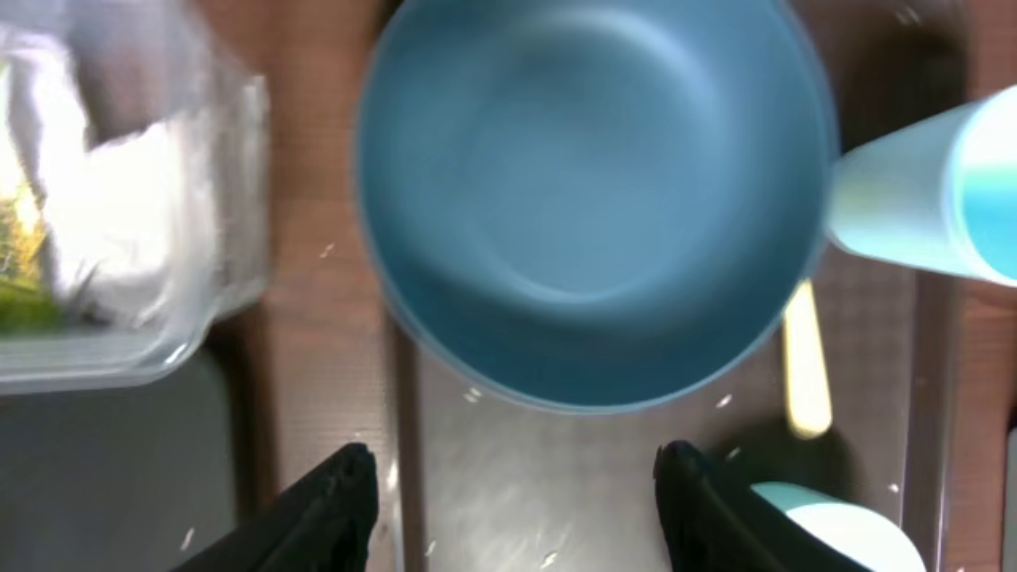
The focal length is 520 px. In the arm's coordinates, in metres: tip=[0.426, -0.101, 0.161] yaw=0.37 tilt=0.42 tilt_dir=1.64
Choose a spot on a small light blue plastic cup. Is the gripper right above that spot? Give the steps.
Small light blue plastic cup: at (924, 215)
Where the gripper would land: (469, 351)
Gap right in the image ≈ 0.175 m
Gap up in the image ≈ 0.058 m
Image right, in the arm's axes = (cos(yaw), sin(yaw)) = (cos(0.37), sin(0.37)) = (0.932, 0.362)
Image up, in the arm's axes = (-sin(yaw), cos(yaw)) = (-0.362, 0.932)
Move = gap right * image right + gap up * image up = 0.175 * (0.932, 0.362) + 0.058 * (-0.362, 0.932) = (0.142, 0.117) m
New position = tip + move = (0.426, -0.101) + (0.142, 0.117) = (0.568, 0.016) m
Distance to move = sqrt(0.142^2 + 0.117^2) = 0.184 m
Lined up (within 0.02 m)? 0.184 >= 0.02, so no
